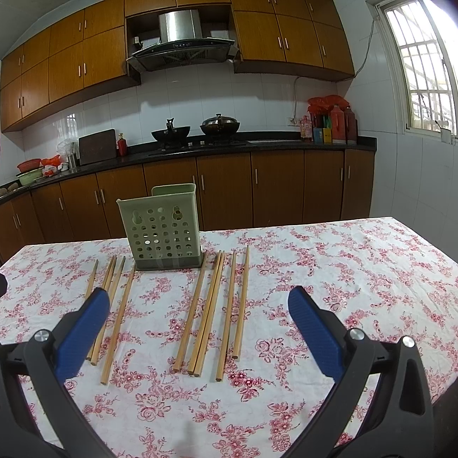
How about the sage-green perforated plastic utensil holder at 162,221, does it exceed 9 centimetres across?
A: No
B: Yes
Answer: B: Yes
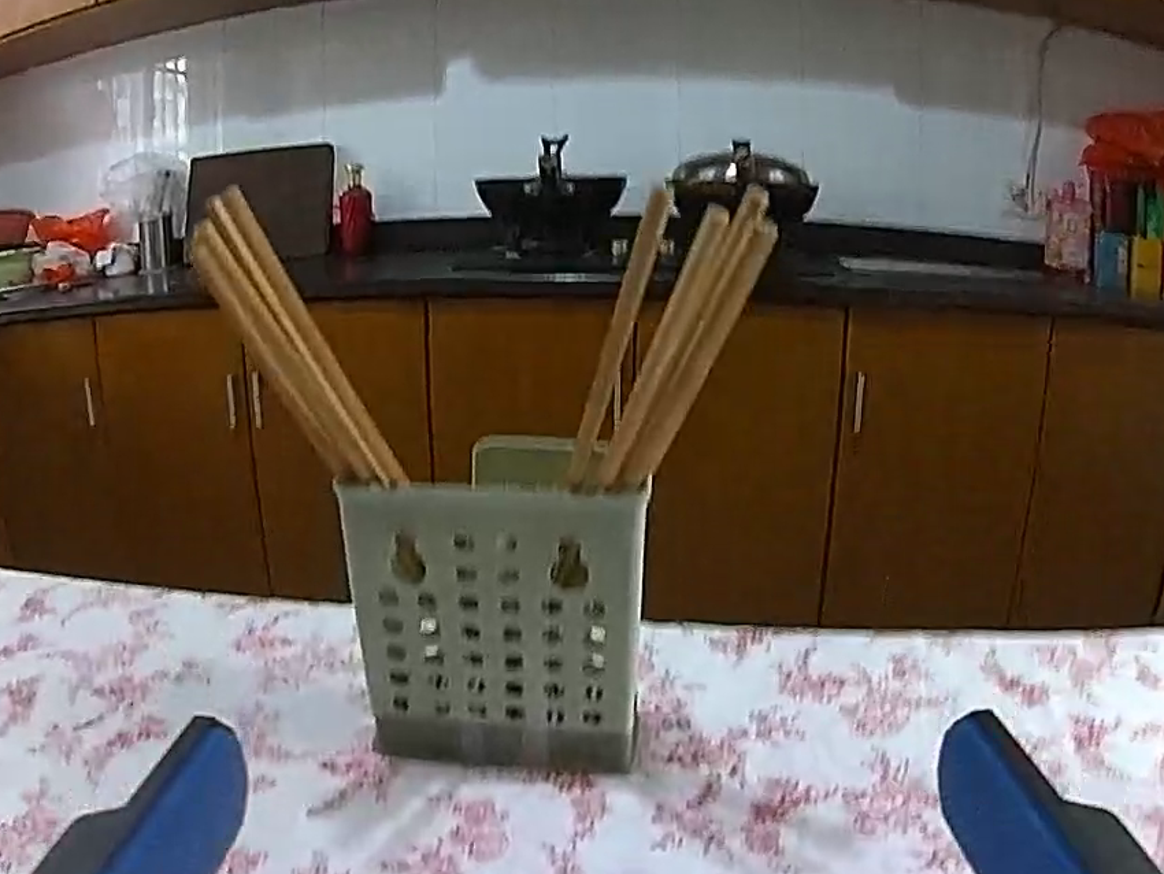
How about the utensil holder at 496,591, does it exceed 8 centimetres across?
A: No
B: Yes
Answer: B: Yes
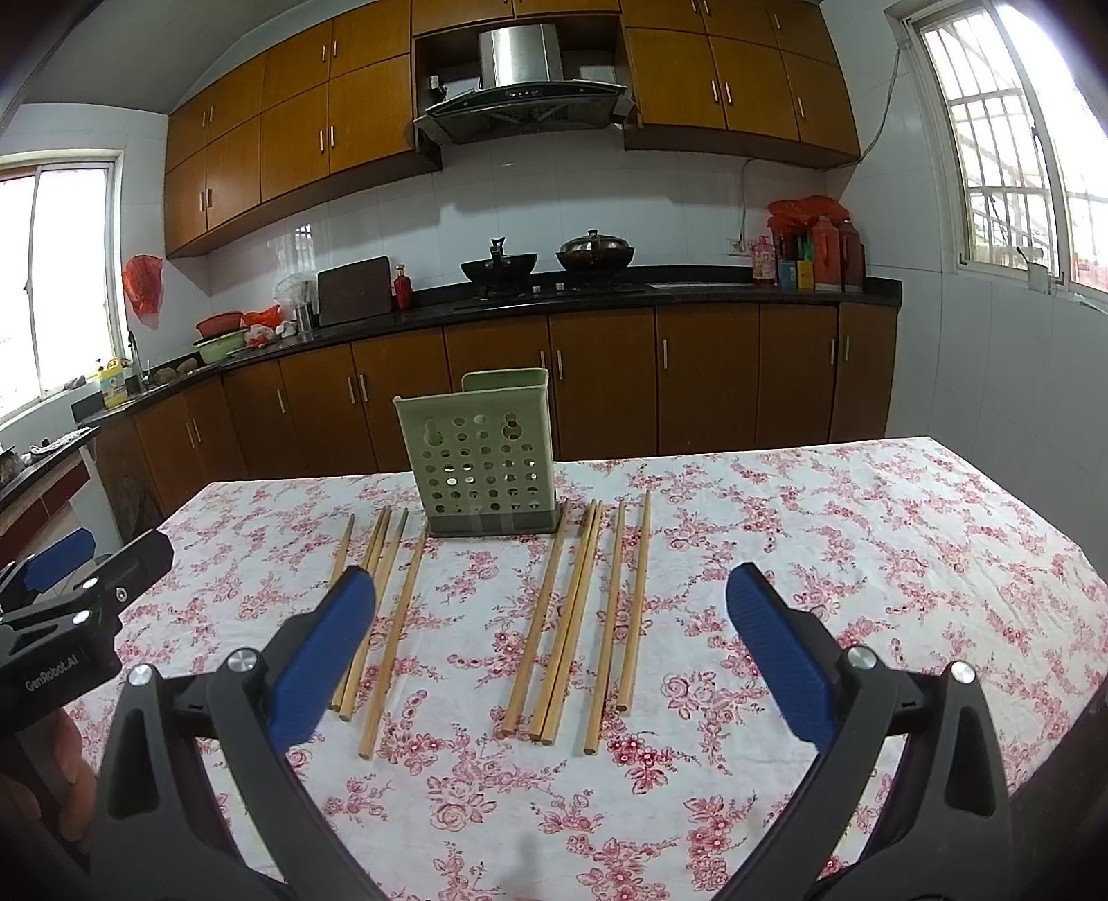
How about the grey-green perforated utensil holder at 478,445, does it exceed 10 centimetres across?
A: Yes
B: No
Answer: A: Yes
